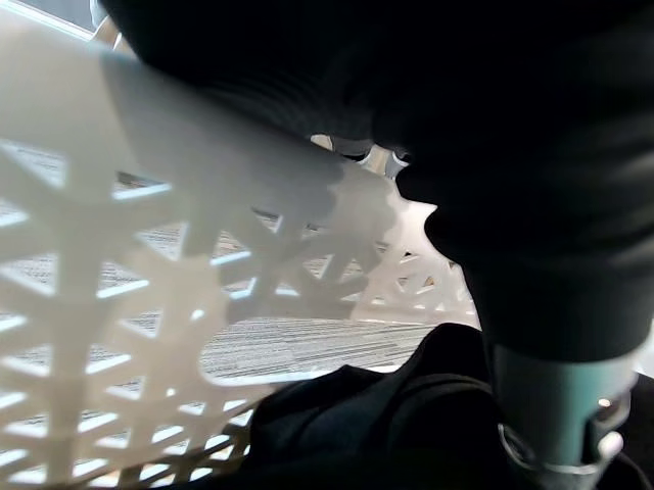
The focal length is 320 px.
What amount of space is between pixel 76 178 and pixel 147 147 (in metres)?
0.020

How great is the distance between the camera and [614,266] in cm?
5.7

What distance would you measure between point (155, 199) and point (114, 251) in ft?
0.064

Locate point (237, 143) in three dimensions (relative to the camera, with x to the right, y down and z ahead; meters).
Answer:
(-0.031, -0.040, 0.105)

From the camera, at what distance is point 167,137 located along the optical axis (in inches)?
3.88

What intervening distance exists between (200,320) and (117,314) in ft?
0.085

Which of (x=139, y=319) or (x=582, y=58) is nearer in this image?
(x=582, y=58)

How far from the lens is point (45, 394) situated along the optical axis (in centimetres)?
10.5

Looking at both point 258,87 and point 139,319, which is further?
point 139,319

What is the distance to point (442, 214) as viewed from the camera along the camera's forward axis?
7.1 cm

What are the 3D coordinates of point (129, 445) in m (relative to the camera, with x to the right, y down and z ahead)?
(-0.083, 0.074, 0.132)

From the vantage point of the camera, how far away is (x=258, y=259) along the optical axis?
12.0 centimetres

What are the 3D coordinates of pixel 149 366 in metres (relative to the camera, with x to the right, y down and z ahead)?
(-0.065, 0.037, 0.115)

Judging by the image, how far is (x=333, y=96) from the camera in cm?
7.4

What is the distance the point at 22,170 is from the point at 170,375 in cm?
7.8

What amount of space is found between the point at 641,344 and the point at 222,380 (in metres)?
0.125

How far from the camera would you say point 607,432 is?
7.1 centimetres

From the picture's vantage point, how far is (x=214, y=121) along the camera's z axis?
0.330ft

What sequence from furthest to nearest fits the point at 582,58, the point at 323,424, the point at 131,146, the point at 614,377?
the point at 323,424 > the point at 131,146 > the point at 614,377 > the point at 582,58

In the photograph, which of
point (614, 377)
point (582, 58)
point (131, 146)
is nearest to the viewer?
point (582, 58)

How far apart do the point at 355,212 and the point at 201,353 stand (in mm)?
79

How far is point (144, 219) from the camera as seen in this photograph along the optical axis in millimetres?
100

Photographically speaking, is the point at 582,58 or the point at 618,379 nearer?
the point at 582,58
